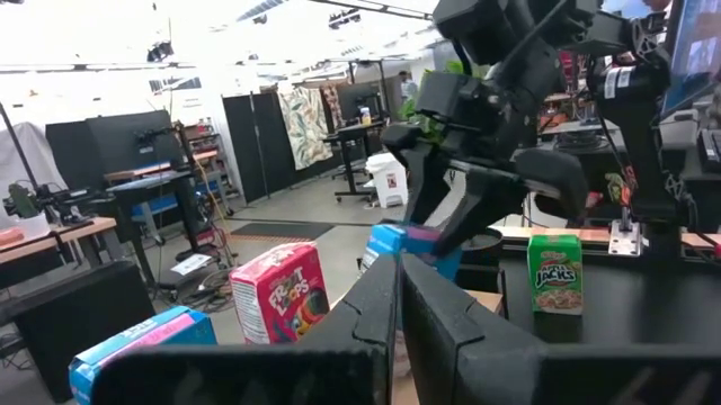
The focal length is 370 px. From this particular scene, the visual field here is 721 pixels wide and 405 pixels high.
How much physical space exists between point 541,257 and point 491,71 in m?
0.37

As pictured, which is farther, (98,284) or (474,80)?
(98,284)

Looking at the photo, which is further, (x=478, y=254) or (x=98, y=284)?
(x=98, y=284)

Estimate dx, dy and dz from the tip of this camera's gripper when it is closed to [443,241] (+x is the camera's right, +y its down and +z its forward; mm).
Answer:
(54, 9, 183)

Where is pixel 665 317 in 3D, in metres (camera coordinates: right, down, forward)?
(0.446, 0.165, 0.534)

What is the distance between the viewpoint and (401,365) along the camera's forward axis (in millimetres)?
332

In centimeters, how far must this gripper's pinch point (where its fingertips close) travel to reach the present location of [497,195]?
20.5

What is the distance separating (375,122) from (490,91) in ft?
14.70

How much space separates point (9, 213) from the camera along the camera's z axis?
2.16 metres

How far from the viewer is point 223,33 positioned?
524.2 centimetres

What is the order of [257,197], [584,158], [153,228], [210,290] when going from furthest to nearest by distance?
1. [257,197]
2. [153,228]
3. [210,290]
4. [584,158]

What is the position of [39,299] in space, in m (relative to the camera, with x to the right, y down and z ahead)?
(-1.653, 0.479, 1.843)

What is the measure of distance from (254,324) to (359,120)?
14.614ft

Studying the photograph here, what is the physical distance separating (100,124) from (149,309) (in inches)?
57.81

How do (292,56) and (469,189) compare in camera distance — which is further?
(292,56)

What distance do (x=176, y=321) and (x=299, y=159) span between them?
5848mm

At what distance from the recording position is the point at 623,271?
2.189 feet

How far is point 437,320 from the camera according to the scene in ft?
0.22

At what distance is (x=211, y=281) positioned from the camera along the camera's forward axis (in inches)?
117.14

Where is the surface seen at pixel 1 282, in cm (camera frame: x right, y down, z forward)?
(-228.9, 48.6, 228.8)

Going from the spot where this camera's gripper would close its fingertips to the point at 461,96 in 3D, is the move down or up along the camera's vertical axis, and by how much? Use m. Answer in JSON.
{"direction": "up", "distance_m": 0.099}

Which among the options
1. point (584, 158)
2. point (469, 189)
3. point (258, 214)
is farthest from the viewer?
point (258, 214)

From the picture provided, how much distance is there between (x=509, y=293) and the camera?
677mm

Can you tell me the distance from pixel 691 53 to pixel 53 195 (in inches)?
128.22

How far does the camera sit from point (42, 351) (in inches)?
71.64

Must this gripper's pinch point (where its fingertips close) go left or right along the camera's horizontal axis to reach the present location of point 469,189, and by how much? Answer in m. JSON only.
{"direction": "right", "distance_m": 0.074}

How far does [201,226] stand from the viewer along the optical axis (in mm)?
3489
